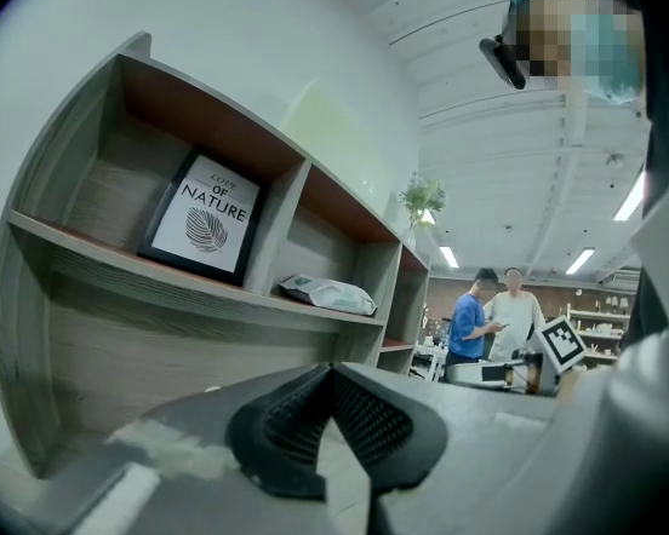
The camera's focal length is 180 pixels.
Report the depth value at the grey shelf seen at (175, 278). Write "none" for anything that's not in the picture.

140 millimeters

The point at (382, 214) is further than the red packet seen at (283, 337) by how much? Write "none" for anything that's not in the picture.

none

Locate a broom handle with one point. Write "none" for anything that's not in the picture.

none

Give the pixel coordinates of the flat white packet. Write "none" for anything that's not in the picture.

(326, 292)

